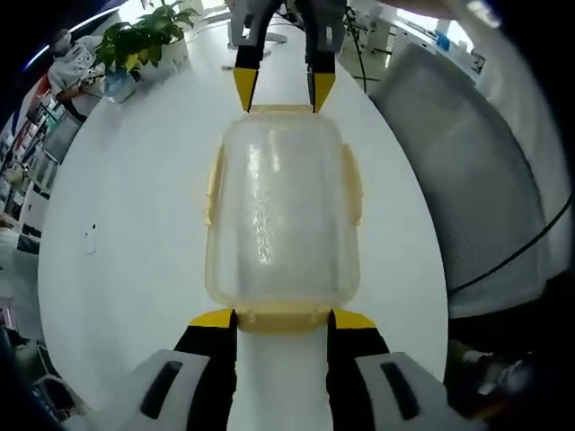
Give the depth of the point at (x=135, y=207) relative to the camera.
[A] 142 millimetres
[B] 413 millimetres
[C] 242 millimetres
[C]
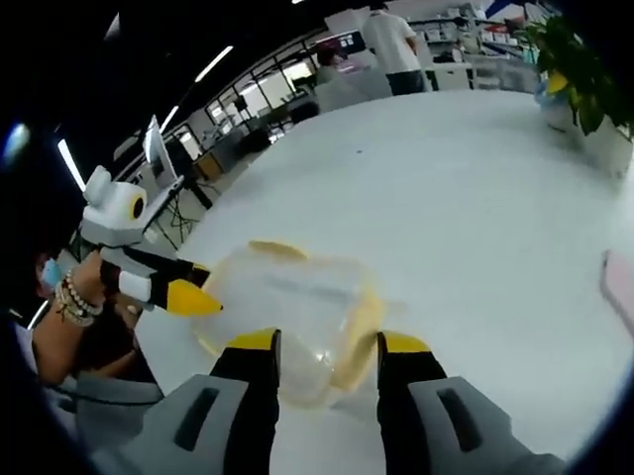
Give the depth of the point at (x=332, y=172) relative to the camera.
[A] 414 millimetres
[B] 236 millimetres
[A]
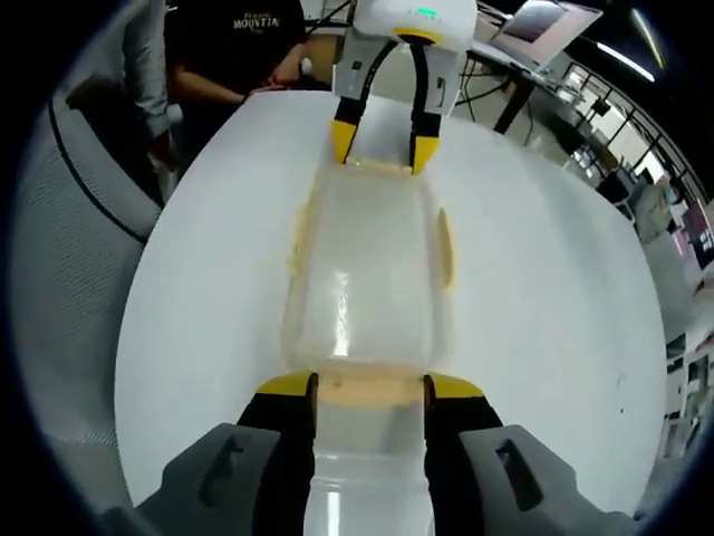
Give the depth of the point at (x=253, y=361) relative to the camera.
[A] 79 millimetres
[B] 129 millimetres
[B]
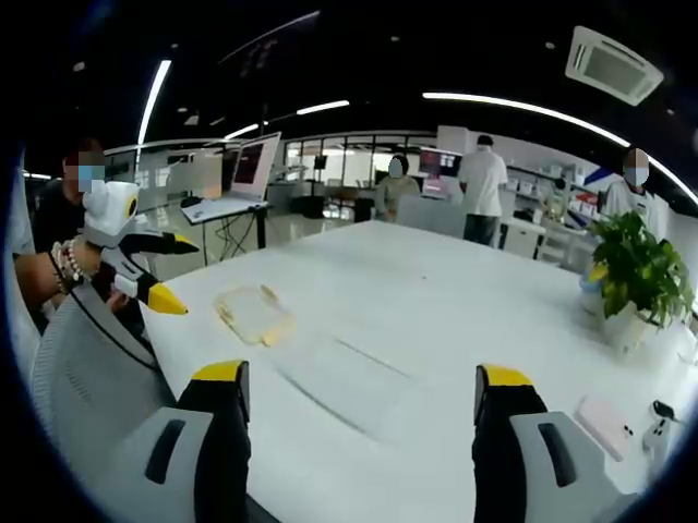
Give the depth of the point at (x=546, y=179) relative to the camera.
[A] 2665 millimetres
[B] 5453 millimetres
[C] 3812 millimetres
[C]
